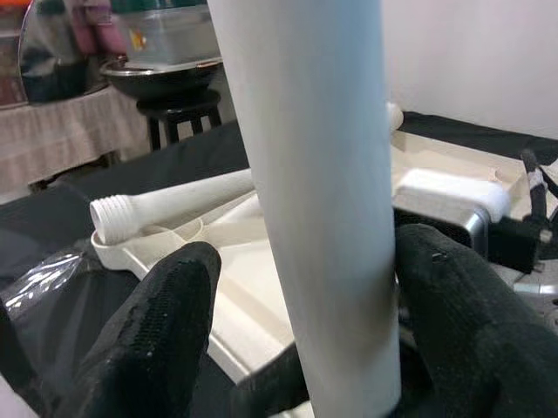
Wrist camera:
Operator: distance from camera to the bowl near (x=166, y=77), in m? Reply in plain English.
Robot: The bowl near (x=166, y=77) sits 0.99 metres from the camera.
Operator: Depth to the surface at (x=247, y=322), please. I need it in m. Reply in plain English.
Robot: Seen from the camera, the surface at (x=247, y=322) lies at a depth of 0.33 metres.
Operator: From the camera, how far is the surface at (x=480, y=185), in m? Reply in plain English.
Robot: The surface at (x=480, y=185) is at a depth of 0.13 metres.
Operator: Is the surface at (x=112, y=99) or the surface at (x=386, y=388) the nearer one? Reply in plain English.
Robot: The surface at (x=112, y=99) and the surface at (x=386, y=388) differ in depth, and the closer of them is the surface at (x=386, y=388).
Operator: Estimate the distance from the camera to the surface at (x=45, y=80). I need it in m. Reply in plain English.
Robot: The depth of the surface at (x=45, y=80) is 1.05 metres.
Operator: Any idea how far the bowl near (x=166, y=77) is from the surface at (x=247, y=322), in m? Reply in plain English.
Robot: The straight-line distance between the bowl near (x=166, y=77) and the surface at (x=247, y=322) is 0.86 metres.
